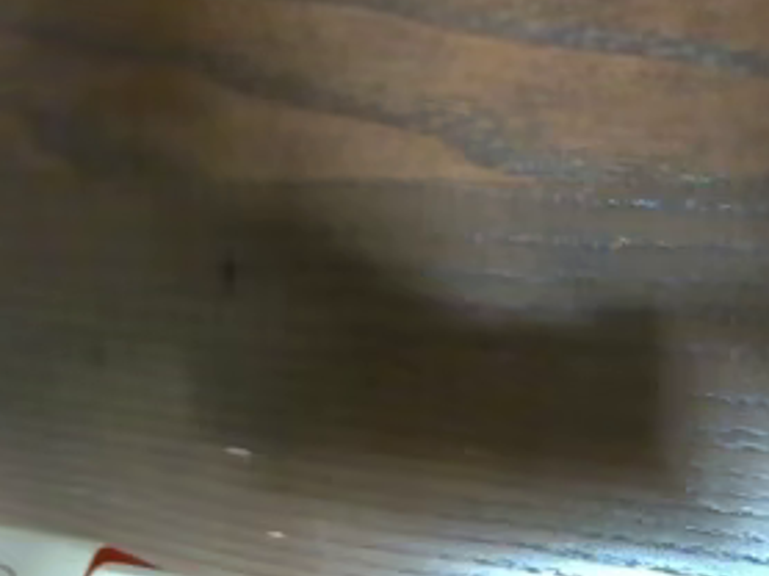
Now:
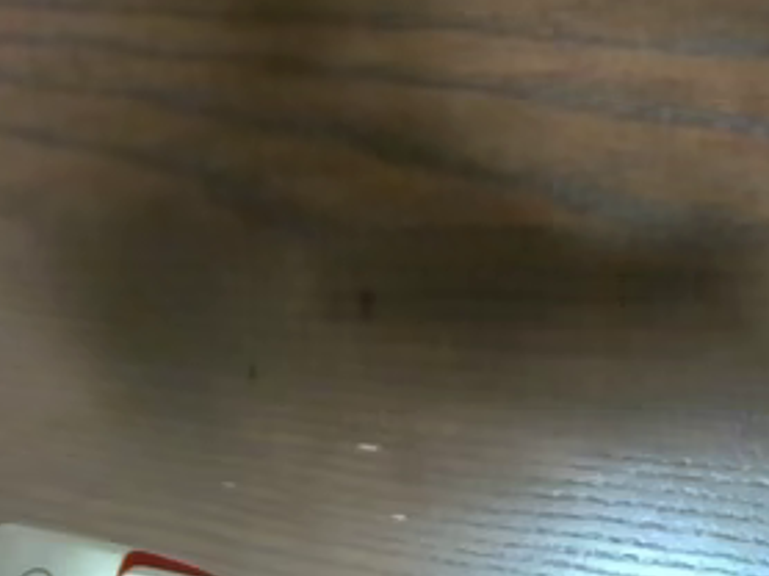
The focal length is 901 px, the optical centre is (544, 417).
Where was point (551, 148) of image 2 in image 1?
[448, 80]
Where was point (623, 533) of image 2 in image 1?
[541, 561]
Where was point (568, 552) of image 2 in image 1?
out of view
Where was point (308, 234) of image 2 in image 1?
[154, 187]
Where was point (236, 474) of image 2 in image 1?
[84, 479]
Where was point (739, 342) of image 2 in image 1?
[683, 332]
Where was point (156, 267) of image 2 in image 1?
out of view
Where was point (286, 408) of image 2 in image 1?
[138, 401]
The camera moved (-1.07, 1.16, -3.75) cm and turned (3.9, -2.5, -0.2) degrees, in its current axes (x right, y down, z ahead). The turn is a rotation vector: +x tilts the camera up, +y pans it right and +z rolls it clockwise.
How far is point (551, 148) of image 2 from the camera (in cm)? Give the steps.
In image 1: (448, 80)
Lens distortion: small
Corrected for the turn = (448, 80) rotated by (-3.9, 2.5, 0.2) degrees = (490, 149)
Shift in x = 490 − 551 = -61 px
Pixels from centre = 490 − 544 = -54 px
Depth = (focal length × move right − pixels from centre × move ahead) / shift = (901 × (-1.07) − (-54) × (-3.75)) / (-61) = (-964.07 − 202.5) / (-61) = -1166.57 / (-61) = 19.1 cm
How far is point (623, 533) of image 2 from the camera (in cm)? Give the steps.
In image 1: (541, 561)
Lens distortion: small
Corrected for the turn = (541, 561) rotated by (-3.9, 2.5, 0.2) degrees = (580, 625)
Shift in y = 625 − 533 = 92 px
Pixels from centre = 625 − 417 = 208 px
Depth = (focal length × move down − pixels from centre × move ahead) / shift = (901 × 1.16 − 208 × (-3.75)) / 92 = (1045.16 − (-780)) / 92 = 1825.16 / 92 = 19.8 cm
